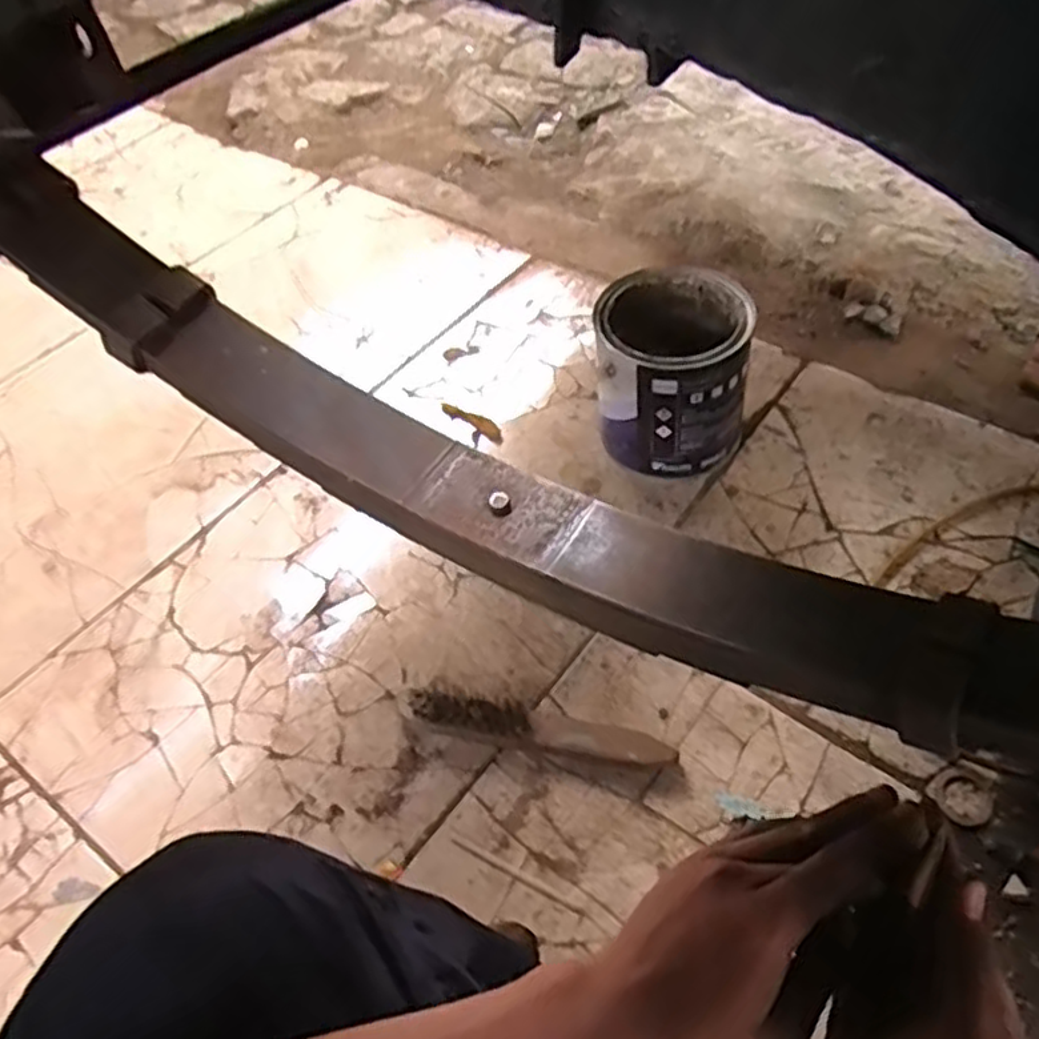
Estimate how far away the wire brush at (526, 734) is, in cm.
67.2
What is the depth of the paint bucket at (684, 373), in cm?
82.2
